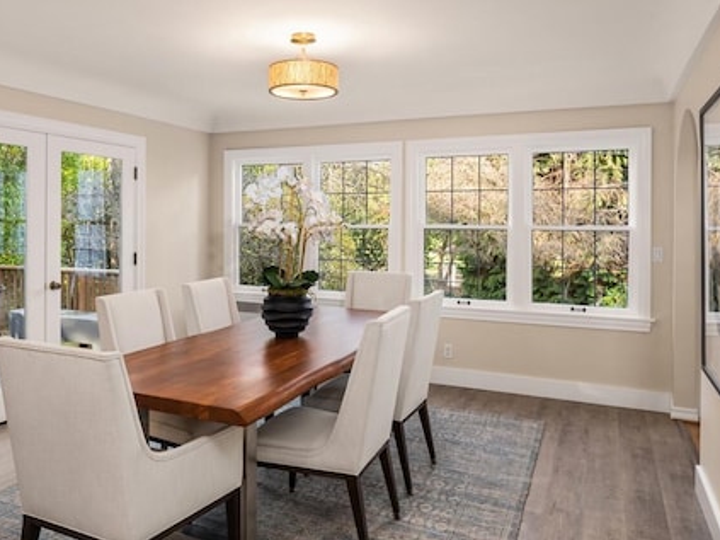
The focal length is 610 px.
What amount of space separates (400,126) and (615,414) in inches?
110

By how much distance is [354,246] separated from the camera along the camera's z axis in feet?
18.1

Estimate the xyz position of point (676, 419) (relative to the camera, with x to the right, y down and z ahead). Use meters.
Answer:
(2.17, 1.03, 4.39)

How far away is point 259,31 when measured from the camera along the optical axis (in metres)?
3.35

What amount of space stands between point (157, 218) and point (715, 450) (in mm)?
4266

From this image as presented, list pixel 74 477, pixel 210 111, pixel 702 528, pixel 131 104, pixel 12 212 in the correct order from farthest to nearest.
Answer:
pixel 210 111
pixel 131 104
pixel 12 212
pixel 702 528
pixel 74 477

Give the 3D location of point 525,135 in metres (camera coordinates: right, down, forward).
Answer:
(1.27, -1.05, 4.89)

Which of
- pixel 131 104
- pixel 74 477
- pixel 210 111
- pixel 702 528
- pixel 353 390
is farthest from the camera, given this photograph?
pixel 210 111

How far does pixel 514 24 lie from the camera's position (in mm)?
3357

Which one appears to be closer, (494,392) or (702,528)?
(702,528)

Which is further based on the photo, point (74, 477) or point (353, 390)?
point (353, 390)

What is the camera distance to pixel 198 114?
5.59 metres

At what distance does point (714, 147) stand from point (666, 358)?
252 centimetres

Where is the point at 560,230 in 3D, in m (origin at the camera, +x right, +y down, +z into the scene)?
(1.55, -0.30, 4.89)

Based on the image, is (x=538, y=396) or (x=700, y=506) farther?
(x=538, y=396)

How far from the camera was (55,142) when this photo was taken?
4.15 m

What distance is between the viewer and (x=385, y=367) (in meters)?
2.39

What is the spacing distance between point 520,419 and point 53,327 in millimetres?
3323

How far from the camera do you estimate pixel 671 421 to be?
436 cm

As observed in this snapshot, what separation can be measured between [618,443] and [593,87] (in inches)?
99.3

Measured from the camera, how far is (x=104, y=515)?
68.6 inches

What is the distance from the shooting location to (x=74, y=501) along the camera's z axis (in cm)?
179

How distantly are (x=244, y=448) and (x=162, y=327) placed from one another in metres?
1.29
